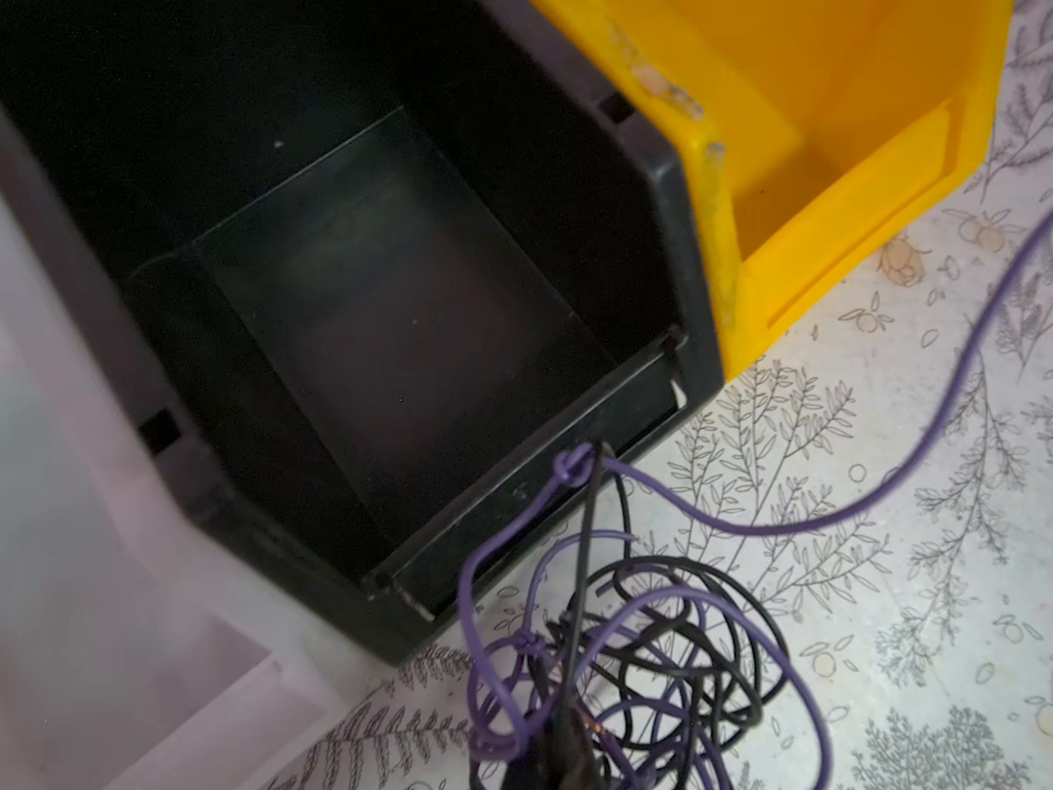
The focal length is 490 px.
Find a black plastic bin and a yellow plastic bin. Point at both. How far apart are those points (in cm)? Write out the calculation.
Black plastic bin: pixel (354, 219), depth: about 18.4 cm
Yellow plastic bin: pixel (823, 106), depth: about 17.5 cm
Gap across the image: about 17.6 cm
Depth gap = 18.4 - 17.5 = 0.9 cm
Distance = sqrt(gap across the image^2 + depth gap^2) = sqrt(17.6^2 + 0.9^2) = 17.6 cm
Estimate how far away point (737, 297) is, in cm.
12.7
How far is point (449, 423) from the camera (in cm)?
16.7
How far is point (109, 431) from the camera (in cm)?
9.1
